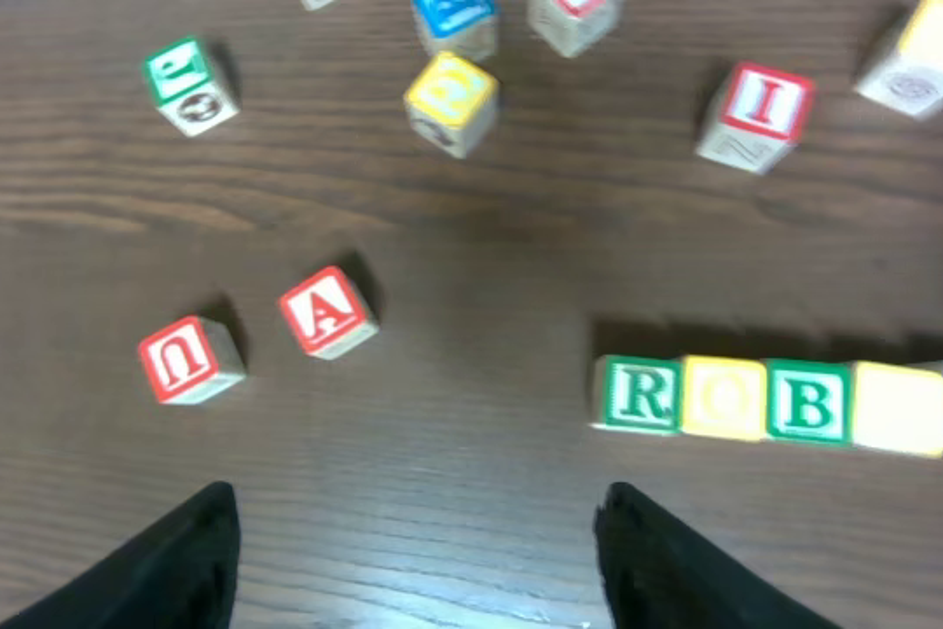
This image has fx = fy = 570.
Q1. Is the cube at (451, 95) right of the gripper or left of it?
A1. Hmm, right.

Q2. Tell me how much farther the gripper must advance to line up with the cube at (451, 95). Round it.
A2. 8 in forward.

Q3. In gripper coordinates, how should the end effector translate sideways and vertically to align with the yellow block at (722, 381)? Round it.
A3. Move 5 in right and 2 in down.

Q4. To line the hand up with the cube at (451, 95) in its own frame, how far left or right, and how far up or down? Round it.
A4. It's 1 in right and 2 in up in the gripper's frame.

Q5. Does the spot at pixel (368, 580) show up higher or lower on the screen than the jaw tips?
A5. The spot at pixel (368, 580) is lower in the image.

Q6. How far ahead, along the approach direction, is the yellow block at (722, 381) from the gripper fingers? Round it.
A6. 5 in.

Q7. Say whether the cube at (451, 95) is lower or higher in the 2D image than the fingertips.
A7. In the 2D image, the cube at (451, 95) appears higher than the fingertips.

